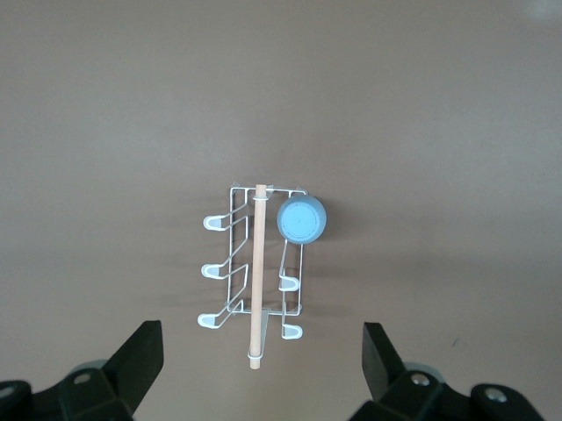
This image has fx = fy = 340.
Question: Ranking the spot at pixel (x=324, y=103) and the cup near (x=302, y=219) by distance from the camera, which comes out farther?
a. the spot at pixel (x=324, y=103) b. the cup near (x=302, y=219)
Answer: a.

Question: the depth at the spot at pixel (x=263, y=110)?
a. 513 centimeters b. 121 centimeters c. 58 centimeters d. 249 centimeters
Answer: c.

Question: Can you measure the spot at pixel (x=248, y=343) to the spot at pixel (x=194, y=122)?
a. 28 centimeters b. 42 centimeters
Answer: b.

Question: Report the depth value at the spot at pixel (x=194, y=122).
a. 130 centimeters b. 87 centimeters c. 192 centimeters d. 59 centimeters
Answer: d.

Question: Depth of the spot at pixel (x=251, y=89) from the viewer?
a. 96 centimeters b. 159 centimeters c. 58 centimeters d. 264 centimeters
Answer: c.

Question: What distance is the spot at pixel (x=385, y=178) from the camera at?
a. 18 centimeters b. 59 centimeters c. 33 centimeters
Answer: b.

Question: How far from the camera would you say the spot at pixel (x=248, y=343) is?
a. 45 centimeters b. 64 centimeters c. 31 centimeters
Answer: b.

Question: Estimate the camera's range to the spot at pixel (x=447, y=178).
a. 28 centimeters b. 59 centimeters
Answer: b.

